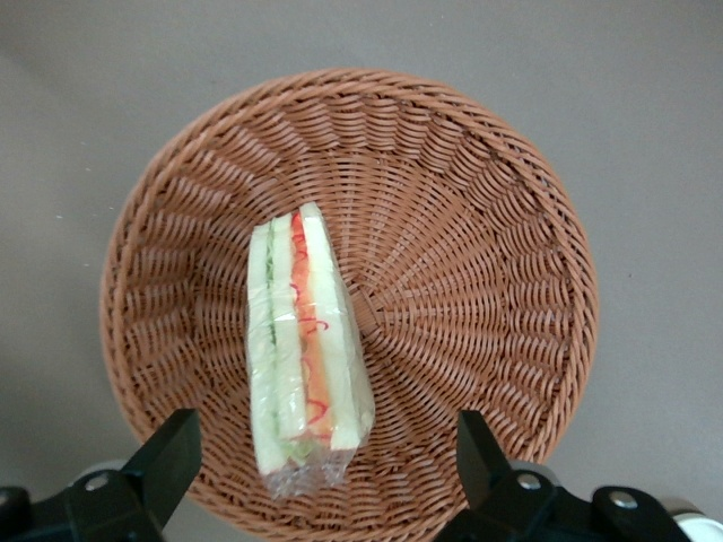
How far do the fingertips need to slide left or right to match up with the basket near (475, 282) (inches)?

right: 3.4

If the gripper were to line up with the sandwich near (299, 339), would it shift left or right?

left

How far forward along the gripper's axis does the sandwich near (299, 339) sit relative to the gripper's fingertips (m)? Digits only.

0.054

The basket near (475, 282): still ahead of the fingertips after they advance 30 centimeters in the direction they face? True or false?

false

